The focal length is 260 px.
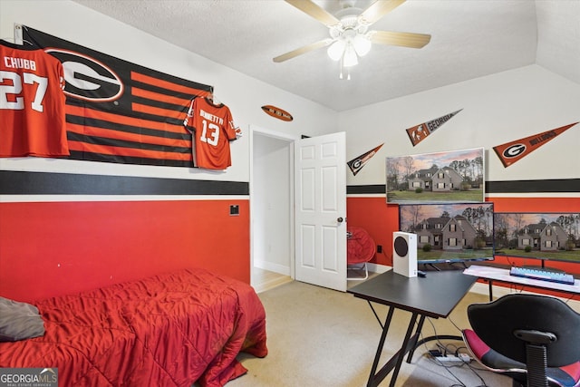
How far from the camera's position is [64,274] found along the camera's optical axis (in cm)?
200

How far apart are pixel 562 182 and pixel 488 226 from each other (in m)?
1.75

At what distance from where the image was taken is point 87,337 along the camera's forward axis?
1396 mm

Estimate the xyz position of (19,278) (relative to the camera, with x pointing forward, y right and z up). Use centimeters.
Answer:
(182, -187, -59)

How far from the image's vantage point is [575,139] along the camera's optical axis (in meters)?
2.81

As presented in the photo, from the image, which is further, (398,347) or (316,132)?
(316,132)

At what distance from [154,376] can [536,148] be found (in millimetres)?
4201

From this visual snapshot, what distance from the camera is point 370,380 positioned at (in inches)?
61.2

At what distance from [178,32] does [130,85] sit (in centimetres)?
67

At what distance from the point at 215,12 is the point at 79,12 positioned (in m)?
1.06

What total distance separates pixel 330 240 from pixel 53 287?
2796mm

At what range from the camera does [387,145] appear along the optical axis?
4.12 meters

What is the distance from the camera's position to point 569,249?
182cm

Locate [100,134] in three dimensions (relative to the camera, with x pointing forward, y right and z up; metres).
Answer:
(2.16, -1.55, 0.48)

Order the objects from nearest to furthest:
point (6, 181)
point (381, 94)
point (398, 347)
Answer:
point (6, 181), point (398, 347), point (381, 94)

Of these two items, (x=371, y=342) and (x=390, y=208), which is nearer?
(x=371, y=342)

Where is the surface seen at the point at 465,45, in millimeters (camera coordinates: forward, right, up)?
(2613, 1741, 1466)

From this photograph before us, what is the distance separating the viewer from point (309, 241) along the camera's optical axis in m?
3.78

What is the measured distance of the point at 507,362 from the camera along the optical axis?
1298mm

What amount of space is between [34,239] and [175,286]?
102 cm

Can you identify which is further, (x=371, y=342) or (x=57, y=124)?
(x=371, y=342)

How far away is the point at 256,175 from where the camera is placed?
15.0 ft

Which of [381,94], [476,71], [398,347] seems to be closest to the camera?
[398,347]
